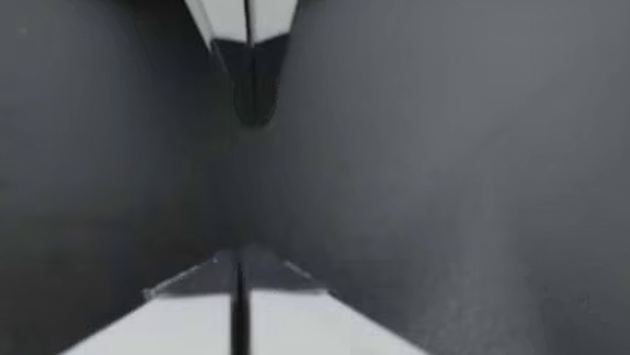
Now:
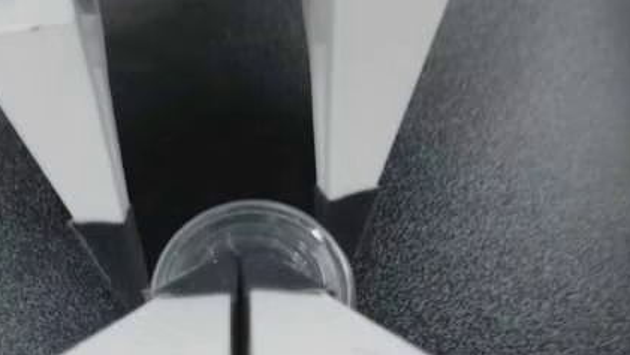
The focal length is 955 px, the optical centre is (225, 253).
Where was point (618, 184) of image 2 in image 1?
[514, 328]
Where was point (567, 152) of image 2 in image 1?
[480, 307]
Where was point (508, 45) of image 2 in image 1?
[441, 243]
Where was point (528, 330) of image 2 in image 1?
out of view
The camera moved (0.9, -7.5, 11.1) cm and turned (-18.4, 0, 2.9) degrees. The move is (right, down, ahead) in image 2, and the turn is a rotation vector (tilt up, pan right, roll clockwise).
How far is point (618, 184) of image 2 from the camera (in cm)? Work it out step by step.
Match in image 1: (514, 328)
Lens distortion: small
With the camera's turn undone = (514, 328) rotated by (18.4, 0, -2.9) degrees = (518, 1)
Parallax in y = 1 - 184 = -183 px
Pixels from centre = 1 - 253 = -252 px
Depth = (focal length * move down - pixels from centre * move ahead) / parallax = (955 * (-7.5) - (-252) * 11.1) / (-183) = (-7162.5 - (-2797.2)) / (-183) = -4365.3 / (-183) = 23.9 cm
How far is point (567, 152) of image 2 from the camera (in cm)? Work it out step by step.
Match in image 1: (480, 307)
Lens distortion: small
With the camera's turn undone = (480, 307) rotated by (18.4, 0, -2.9) degrees = (484, -19)
Parallax in y = -19 - 152 = -171 px
Pixels from centre = -19 - 253 = -272 px
Depth = (focal length * move down - pixels from centre * move ahead) / parallax = (955 * (-7.5) - (-272) * 11.1) / (-171) = (-7162.5 - (-3019.2)) / (-171) = -4143.3 / (-171) = 24.2 cm
